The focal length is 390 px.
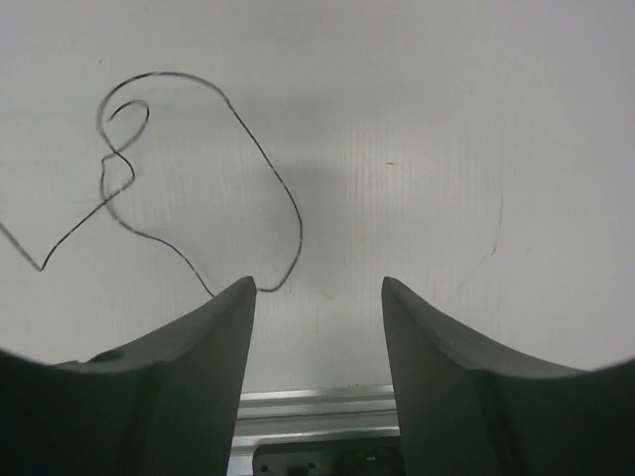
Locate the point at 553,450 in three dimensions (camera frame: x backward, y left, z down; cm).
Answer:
(-4.6, -2.8, 2.5)

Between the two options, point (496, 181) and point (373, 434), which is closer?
point (496, 181)

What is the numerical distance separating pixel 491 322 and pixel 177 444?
315mm

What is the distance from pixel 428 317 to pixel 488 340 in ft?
0.056

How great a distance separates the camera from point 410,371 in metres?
0.103

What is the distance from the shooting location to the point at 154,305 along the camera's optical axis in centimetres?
30.7

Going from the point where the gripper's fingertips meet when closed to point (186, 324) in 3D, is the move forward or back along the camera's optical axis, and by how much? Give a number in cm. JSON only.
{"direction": "back", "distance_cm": 5.4}

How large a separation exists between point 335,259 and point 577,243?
20.5 cm

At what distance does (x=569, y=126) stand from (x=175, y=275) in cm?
33.2

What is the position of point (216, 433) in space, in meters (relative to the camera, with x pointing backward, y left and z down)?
(-0.098, 0.027, 0.049)

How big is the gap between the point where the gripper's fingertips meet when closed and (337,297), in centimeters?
17.1

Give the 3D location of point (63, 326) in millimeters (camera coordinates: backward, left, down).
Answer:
(-304, 207, 69)

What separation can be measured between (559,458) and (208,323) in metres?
0.076

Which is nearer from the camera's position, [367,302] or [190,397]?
[190,397]

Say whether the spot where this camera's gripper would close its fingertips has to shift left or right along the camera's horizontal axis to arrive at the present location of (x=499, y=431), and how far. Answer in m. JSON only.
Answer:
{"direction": "right", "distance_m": 0.028}

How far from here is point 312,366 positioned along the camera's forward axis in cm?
32.8

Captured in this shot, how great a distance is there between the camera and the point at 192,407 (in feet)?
0.262

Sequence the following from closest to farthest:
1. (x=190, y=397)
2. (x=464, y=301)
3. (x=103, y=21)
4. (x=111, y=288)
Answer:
(x=190, y=397) < (x=103, y=21) < (x=111, y=288) < (x=464, y=301)

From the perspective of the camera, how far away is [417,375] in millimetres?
96

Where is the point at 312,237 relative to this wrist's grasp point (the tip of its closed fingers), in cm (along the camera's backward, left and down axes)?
(-15.7, 0.7, -2.0)

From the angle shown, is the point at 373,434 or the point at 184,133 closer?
the point at 184,133

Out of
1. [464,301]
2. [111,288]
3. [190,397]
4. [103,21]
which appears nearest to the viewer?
[190,397]

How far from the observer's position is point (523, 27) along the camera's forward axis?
289 mm

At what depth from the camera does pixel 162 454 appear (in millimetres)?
70

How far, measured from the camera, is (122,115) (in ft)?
0.914

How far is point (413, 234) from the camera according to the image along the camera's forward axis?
31.3 cm

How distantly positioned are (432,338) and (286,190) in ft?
0.739
